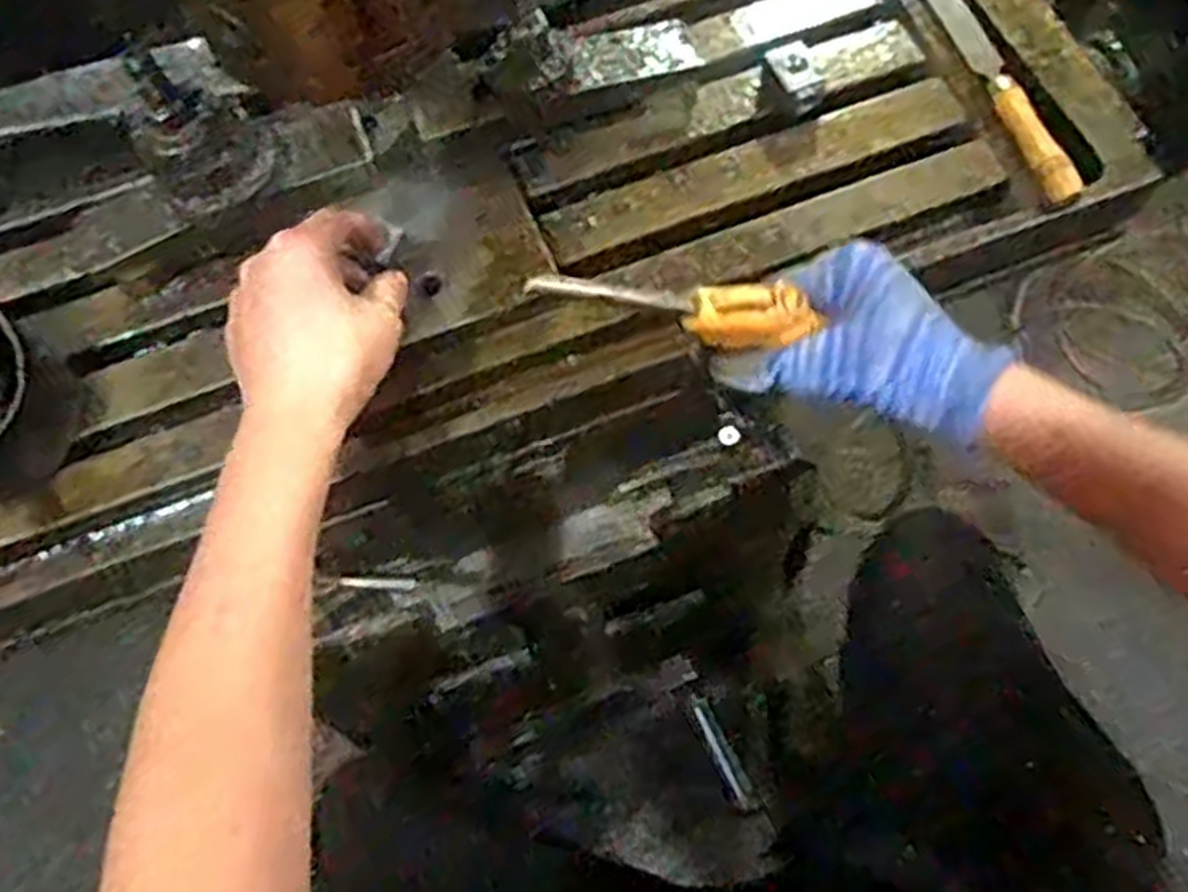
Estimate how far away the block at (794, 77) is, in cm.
56.8
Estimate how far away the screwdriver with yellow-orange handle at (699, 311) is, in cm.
40.6
